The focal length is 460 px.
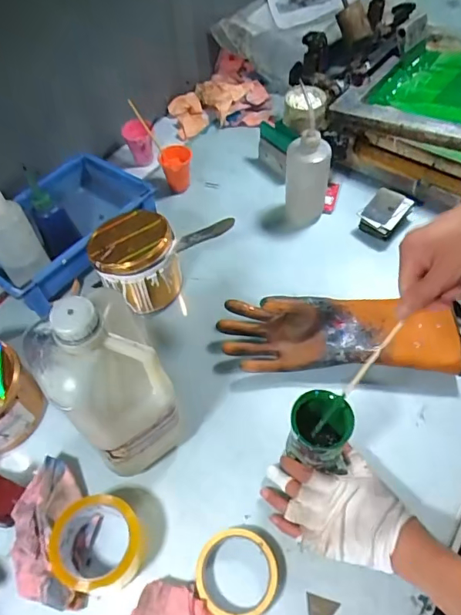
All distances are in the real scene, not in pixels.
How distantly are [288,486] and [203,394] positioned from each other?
0.600 ft

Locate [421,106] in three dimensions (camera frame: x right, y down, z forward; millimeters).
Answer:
(362, -381, 870)

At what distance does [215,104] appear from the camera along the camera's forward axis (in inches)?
44.07

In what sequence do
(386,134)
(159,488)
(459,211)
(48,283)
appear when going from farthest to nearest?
1. (386,134)
2. (48,283)
3. (159,488)
4. (459,211)

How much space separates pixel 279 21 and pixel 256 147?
476mm

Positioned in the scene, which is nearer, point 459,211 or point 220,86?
point 459,211

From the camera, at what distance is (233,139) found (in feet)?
3.401

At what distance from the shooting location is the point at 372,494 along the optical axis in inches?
21.42

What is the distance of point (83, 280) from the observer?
82.2 cm

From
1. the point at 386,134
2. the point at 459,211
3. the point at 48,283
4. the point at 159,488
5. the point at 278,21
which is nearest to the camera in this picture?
the point at 459,211

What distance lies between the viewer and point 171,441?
2.102ft

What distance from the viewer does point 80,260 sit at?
77.9cm

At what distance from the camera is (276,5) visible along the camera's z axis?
4.210ft

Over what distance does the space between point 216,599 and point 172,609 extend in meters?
0.067

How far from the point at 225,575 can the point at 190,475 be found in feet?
0.421

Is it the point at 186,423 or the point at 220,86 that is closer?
the point at 186,423

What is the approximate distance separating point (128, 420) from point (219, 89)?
93.0cm

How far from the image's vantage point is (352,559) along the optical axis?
1.745ft

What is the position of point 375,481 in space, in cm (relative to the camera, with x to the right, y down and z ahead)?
(17.6, 21.0, 55.6)

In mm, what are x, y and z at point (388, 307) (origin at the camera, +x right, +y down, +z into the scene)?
(248, -1, 717)

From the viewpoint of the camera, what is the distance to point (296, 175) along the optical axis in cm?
77.1

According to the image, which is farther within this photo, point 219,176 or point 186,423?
point 219,176

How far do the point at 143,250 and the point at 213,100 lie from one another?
61.4 cm
